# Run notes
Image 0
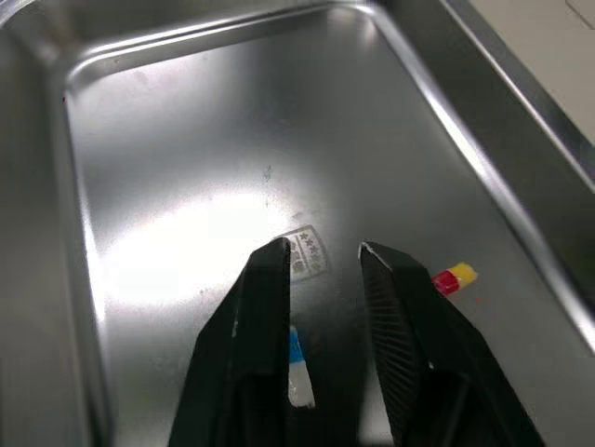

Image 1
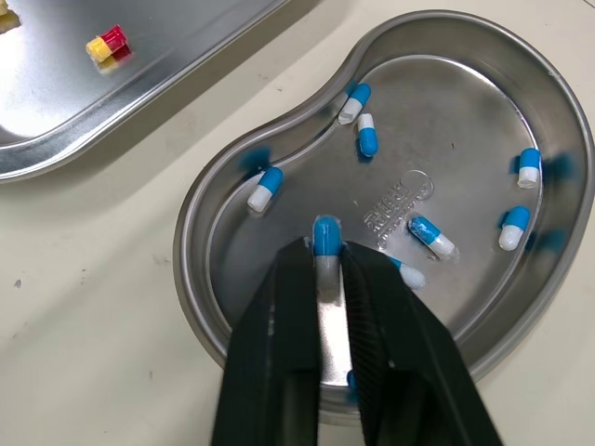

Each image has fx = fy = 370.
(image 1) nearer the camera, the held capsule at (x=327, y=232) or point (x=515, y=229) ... held capsule at (x=327, y=232)
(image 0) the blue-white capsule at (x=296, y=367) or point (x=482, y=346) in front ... point (x=482, y=346)
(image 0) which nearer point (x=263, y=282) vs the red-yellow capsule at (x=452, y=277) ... point (x=263, y=282)
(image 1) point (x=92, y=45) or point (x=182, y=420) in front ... point (x=182, y=420)
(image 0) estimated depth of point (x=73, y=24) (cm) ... 17.0
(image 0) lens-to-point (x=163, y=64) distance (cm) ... 17.5
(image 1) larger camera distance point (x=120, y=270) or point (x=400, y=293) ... point (x=120, y=270)
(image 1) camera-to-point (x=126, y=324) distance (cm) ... 12.8
